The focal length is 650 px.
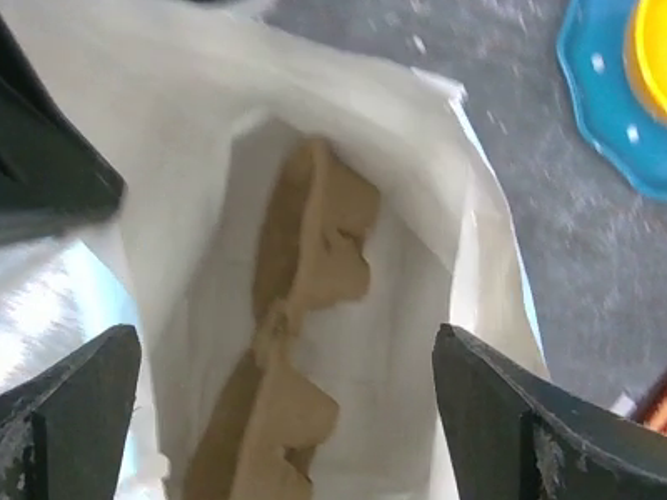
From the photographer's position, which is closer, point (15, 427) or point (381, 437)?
point (15, 427)

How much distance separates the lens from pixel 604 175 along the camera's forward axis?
1.378 ft

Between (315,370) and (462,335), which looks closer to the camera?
(462,335)

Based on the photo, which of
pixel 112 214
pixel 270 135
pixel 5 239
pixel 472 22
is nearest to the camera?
pixel 5 239

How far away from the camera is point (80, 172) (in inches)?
6.15

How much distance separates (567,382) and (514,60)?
206mm

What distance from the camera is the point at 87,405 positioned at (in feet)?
0.365

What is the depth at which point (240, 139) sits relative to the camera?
1.283 ft

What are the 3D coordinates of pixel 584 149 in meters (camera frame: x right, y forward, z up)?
(0.157, 0.419, 0.063)

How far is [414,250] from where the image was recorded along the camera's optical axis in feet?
1.324

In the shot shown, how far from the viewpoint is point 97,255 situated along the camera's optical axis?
163 millimetres

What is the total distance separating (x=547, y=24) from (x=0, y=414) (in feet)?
1.344

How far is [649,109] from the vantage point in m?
0.372

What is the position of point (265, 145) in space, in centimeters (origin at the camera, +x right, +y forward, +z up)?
(-4.1, 39.3, 6.3)

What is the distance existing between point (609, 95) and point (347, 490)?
29.0 cm

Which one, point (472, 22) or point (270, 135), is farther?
point (472, 22)

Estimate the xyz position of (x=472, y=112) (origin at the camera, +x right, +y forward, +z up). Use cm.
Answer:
(8.7, 41.7, 8.7)

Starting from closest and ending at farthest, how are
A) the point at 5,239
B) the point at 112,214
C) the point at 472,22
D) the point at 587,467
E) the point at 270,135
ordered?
the point at 587,467 → the point at 5,239 → the point at 112,214 → the point at 270,135 → the point at 472,22

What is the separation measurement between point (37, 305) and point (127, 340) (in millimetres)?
303

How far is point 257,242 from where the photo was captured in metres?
0.398

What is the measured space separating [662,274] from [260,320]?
0.255m

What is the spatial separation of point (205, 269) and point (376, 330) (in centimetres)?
11.1

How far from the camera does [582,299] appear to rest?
42.0 centimetres
